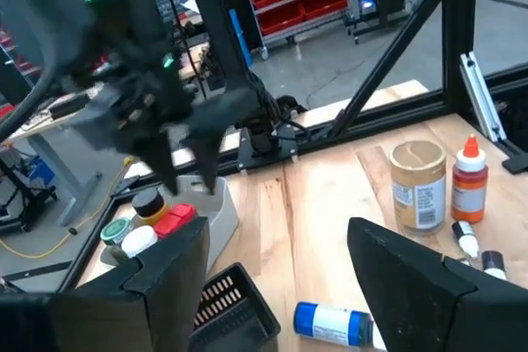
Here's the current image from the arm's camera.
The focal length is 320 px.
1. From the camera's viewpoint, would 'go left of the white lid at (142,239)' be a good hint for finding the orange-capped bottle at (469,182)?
No
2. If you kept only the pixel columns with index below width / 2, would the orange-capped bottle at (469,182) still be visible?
No
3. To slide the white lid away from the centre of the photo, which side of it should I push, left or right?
Right
